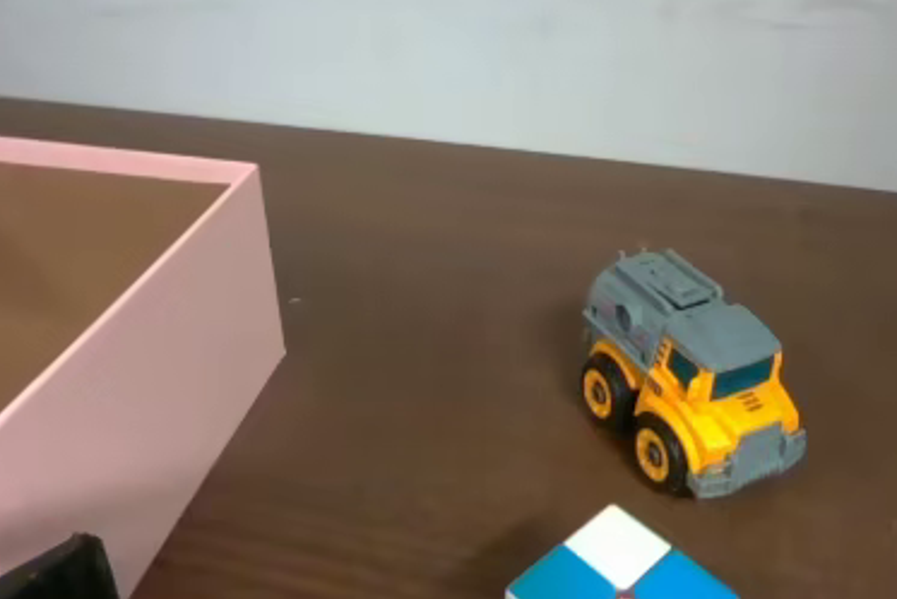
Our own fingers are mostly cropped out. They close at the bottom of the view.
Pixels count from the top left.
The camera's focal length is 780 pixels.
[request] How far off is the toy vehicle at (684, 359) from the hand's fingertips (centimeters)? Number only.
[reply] 22.5
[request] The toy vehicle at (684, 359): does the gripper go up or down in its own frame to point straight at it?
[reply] down
